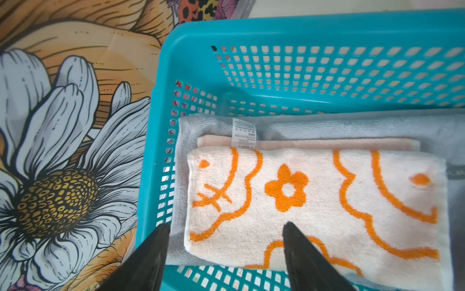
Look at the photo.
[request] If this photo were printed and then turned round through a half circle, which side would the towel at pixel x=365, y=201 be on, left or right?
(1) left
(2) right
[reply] 1
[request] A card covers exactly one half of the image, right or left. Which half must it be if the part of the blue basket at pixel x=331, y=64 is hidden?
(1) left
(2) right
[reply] 2
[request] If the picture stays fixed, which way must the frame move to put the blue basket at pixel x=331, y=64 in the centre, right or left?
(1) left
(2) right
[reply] 2
